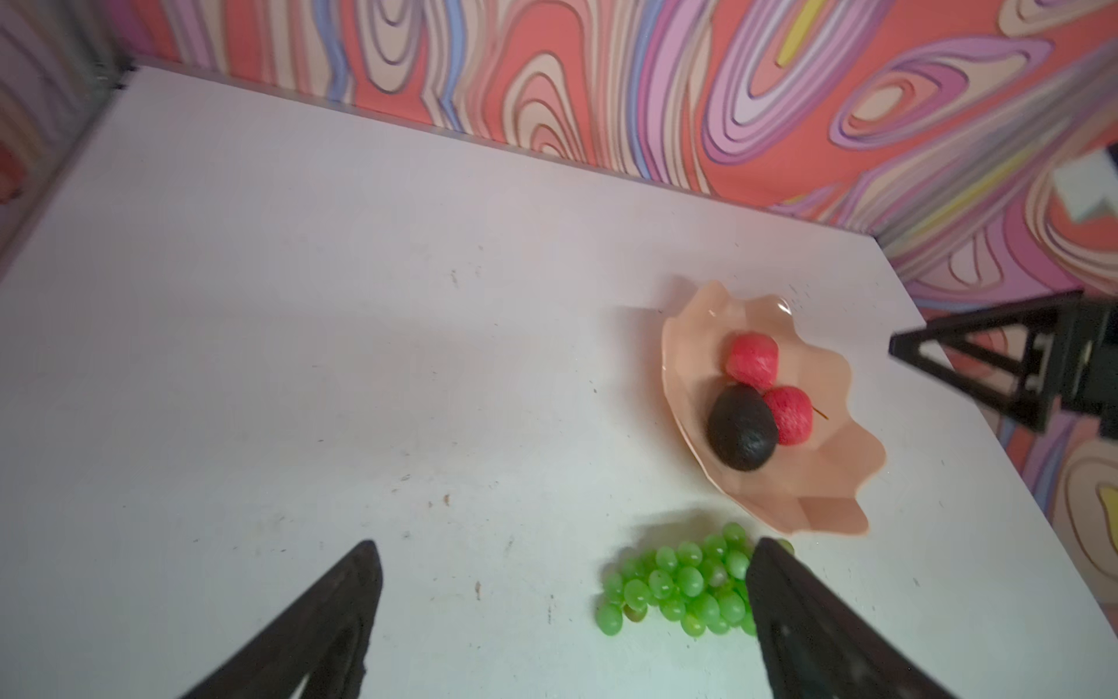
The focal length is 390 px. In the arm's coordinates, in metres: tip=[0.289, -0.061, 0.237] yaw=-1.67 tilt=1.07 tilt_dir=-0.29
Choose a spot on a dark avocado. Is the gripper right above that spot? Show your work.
Dark avocado: at (739, 423)
Spot straight below the gripper: (452, 600)
Gap right in the picture ≈ 0.235 m
Gap up in the picture ≈ 0.128 m
Picture right, in the arm's axes = (cos(yaw), sin(yaw)) = (cos(-1.67), sin(-1.67)) = (-0.099, -0.995)
Picture up, in the arm's axes = (-sin(yaw), cos(yaw)) = (0.995, -0.099)
Move = gap right · picture right + gap up · picture up = 0.235 · (-0.099, -0.995) + 0.128 · (0.995, -0.099) = (0.104, -0.246) m
Goal = tip + move = (0.289, -0.061) + (0.104, -0.246) = (0.393, -0.307) m
Length of the move = √(0.104² + (-0.246)²) = 0.267 m
Lined up (within 0.02 m)? 0.267 ≥ 0.02, so no
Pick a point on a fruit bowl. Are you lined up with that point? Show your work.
Fruit bowl: at (798, 493)
Spot straight below the gripper: (452, 600)
Gap right in the picture ≈ 0.319 m
Gap up in the picture ≈ 0.082 m
Picture right, in the arm's axes = (cos(yaw), sin(yaw)) = (cos(-1.67), sin(-1.67)) = (-0.099, -0.995)
Picture up, in the arm's axes = (-sin(yaw), cos(yaw)) = (0.995, -0.099)
Move = gap right · picture right + gap up · picture up = 0.319 · (-0.099, -0.995) + 0.082 · (0.995, -0.099) = (0.050, -0.326) m
Goal = tip + move = (0.289, -0.061) + (0.050, -0.326) = (0.339, -0.387) m
Length of the move = √(0.050² + (-0.326)²) = 0.330 m
Lined up (within 0.02 m)? 0.330 ≥ 0.02, so no
